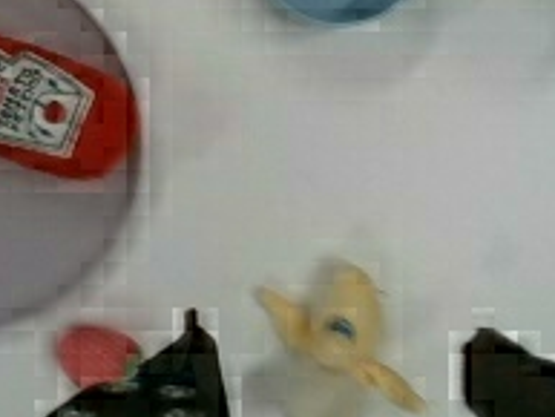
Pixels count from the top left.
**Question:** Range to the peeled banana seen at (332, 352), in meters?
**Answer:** 0.574 m

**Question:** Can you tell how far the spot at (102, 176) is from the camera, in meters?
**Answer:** 0.559 m

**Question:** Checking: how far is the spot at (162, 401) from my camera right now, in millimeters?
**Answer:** 131 mm

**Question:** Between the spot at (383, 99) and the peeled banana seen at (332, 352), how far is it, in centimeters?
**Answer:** 16.6 cm

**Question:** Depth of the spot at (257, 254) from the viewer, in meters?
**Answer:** 0.572 m

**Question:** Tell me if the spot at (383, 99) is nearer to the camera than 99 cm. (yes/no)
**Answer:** yes

